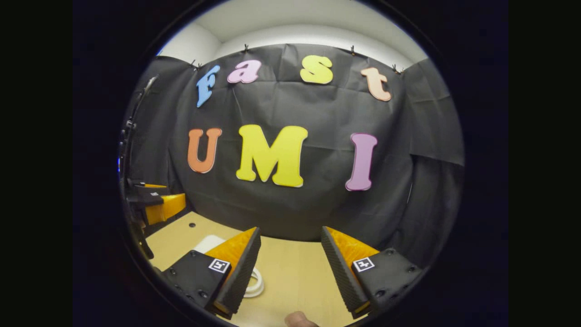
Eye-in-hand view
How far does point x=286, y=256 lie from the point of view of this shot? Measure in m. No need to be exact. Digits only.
0.64
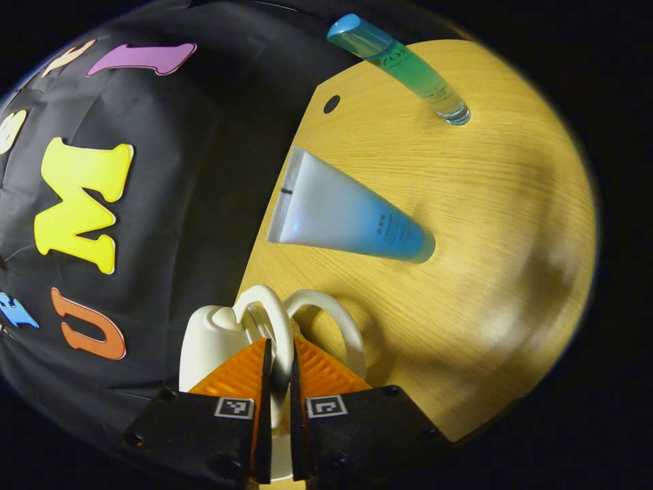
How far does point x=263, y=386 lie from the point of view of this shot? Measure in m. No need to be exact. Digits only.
0.07
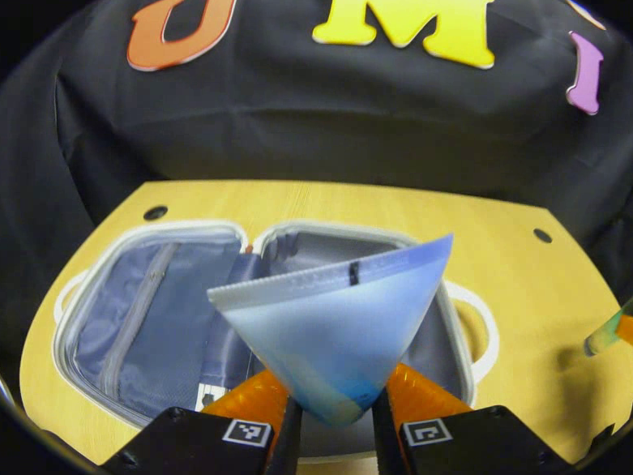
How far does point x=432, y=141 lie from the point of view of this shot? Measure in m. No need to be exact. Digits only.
0.43
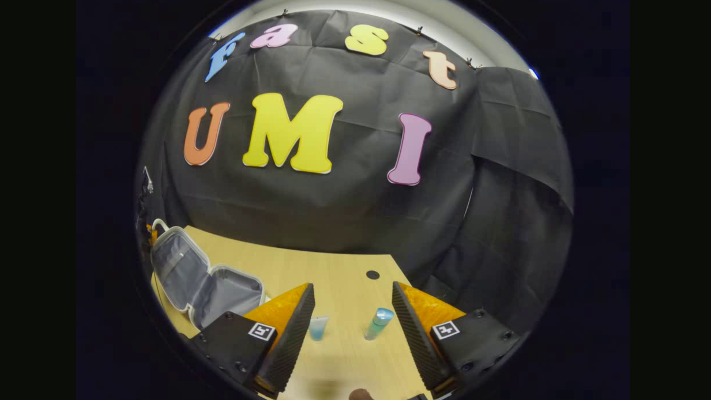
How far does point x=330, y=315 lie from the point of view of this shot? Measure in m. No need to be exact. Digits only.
0.45
